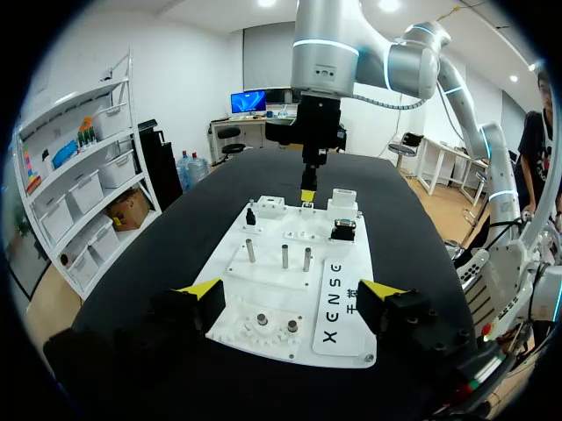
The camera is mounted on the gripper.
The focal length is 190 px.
Query: Point column 208, row 185: less than 22 cm from camera? (Y/N)
Result: N.
Query: the depth at point column 447, row 234?
Result: Approx. 142 cm.
Query: Depth of point column 428, row 213 from the viewer?
Result: Approx. 175 cm.
